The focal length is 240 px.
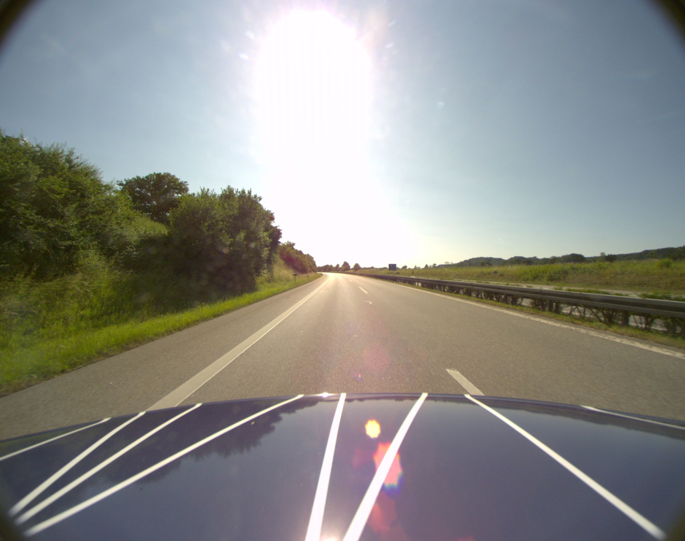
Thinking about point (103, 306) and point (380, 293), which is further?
point (380, 293)

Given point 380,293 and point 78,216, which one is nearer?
point 78,216

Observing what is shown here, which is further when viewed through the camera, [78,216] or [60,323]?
[78,216]

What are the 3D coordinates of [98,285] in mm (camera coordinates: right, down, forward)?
(-9633, 466, 9448)

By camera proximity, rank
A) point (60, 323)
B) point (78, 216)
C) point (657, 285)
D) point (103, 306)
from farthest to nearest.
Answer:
point (657, 285), point (78, 216), point (103, 306), point (60, 323)

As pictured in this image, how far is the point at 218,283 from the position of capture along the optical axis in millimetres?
17251

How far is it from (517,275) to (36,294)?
41006mm

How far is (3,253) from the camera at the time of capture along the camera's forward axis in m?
7.09

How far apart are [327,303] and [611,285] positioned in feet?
81.8

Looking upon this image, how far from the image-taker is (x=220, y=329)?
23.8 feet

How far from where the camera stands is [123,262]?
1182cm

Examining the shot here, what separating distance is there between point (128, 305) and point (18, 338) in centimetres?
357

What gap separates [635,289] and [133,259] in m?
33.5

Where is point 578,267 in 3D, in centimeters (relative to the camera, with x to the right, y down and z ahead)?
(2478, -55, 2536)

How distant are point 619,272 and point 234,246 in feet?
106

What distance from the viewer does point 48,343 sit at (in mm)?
6476

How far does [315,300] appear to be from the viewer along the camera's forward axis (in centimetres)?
1342

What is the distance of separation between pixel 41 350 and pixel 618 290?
1135 inches

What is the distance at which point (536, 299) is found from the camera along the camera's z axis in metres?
7.63

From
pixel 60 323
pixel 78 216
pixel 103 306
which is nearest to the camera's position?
pixel 60 323

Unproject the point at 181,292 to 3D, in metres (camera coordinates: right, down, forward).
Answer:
(-9.06, 1.08, 13.46)

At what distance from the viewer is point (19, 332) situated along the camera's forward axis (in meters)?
6.42

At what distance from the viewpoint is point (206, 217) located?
1621cm
